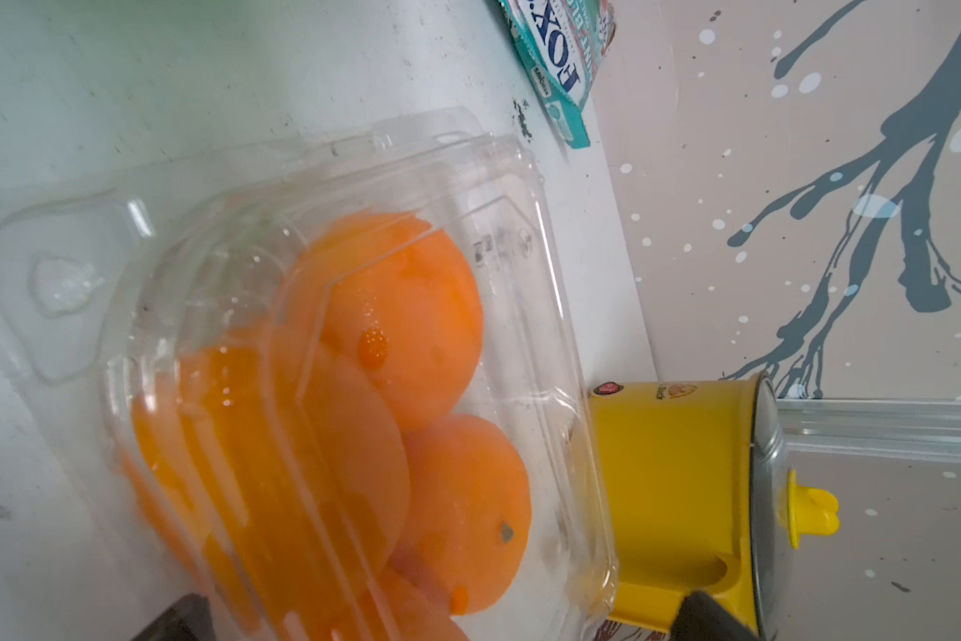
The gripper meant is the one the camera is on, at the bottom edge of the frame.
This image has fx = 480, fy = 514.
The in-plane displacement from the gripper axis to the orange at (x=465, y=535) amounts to 0.6 centimeters to the right and 3.8 centimeters down.
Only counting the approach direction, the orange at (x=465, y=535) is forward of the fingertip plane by 5.5 centimeters.
